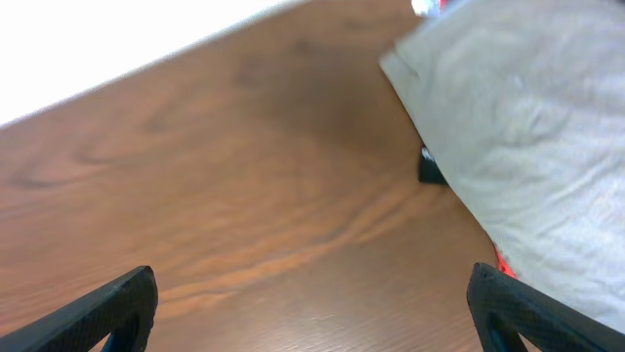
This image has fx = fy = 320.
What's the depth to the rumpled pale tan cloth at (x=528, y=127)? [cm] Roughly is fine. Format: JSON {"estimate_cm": 34}
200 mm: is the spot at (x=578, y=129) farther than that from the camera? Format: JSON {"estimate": true}
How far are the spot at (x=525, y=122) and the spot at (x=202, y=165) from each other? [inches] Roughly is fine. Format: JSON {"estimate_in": 15}
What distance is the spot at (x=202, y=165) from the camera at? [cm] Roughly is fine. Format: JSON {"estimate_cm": 40}
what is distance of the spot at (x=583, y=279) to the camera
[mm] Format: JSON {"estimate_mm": 306}
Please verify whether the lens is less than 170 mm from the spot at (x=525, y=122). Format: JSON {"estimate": false}
